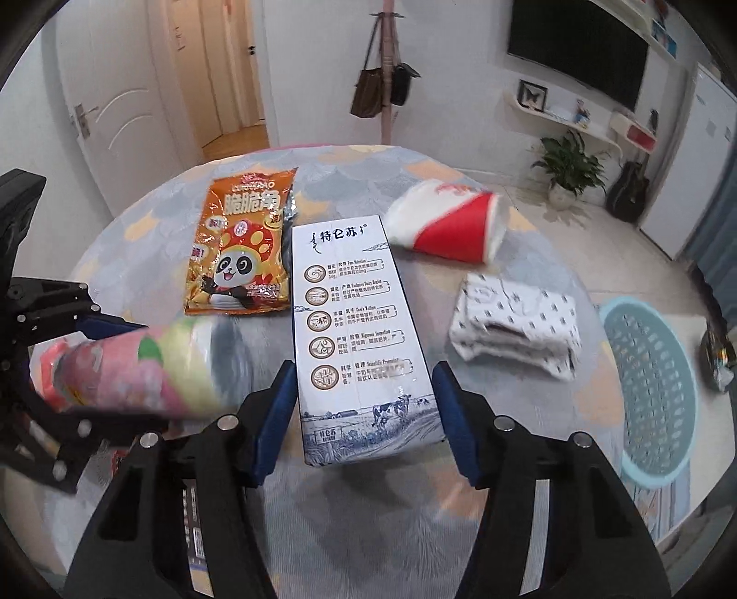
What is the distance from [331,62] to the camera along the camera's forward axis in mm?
1090

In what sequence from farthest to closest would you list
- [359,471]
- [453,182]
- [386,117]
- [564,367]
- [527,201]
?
1. [527,201]
2. [386,117]
3. [453,182]
4. [564,367]
5. [359,471]

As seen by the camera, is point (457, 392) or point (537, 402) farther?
point (537, 402)

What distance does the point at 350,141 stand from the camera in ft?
4.882

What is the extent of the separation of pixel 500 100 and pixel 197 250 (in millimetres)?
1727

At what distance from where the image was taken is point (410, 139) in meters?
1.466

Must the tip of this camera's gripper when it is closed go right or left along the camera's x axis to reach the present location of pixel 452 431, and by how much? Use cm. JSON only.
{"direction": "right", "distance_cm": 2.8}

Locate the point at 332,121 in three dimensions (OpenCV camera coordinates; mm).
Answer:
(-202, -1014, 1385)

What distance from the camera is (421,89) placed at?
1209 mm

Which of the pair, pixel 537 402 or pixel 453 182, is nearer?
pixel 537 402

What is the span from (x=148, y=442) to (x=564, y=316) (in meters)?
0.224

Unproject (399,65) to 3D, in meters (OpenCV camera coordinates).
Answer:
(0.139, -1.052, 0.947)

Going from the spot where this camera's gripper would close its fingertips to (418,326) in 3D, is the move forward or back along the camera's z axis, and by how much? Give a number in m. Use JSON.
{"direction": "forward", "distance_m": 0.035}

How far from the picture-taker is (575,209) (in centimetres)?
153.8

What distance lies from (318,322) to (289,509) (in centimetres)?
9.5

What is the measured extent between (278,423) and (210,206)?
17.5 centimetres

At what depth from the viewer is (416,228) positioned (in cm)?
17.8

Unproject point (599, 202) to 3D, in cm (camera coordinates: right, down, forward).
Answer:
(181.9, -76.7, 158.1)

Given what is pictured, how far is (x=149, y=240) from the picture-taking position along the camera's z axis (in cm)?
22.3

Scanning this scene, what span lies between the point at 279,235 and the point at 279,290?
0.038 metres

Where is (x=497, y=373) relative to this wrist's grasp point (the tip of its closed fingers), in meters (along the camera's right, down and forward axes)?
(0.072, 0.005, 0.015)

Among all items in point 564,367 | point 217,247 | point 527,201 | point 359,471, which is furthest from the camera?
point 527,201

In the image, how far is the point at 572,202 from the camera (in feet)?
4.624

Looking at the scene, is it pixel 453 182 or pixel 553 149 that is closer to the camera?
pixel 453 182

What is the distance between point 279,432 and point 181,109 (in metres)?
2.336

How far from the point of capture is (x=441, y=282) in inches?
7.17

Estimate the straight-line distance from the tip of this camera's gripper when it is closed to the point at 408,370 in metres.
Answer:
0.024
